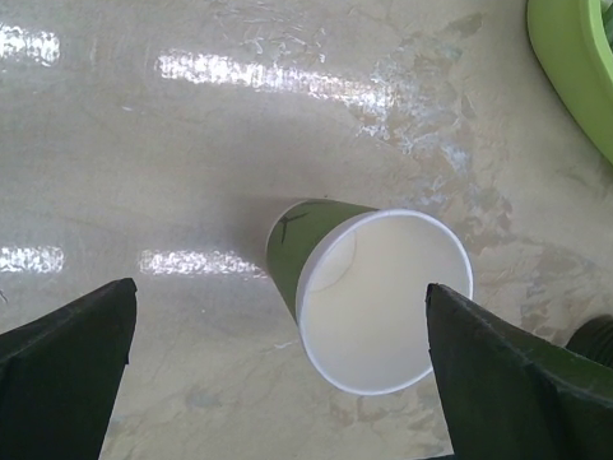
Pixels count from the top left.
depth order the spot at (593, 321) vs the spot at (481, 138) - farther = The spot at (593, 321).
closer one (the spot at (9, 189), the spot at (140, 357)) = The spot at (9, 189).
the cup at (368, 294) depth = 313 millimeters.
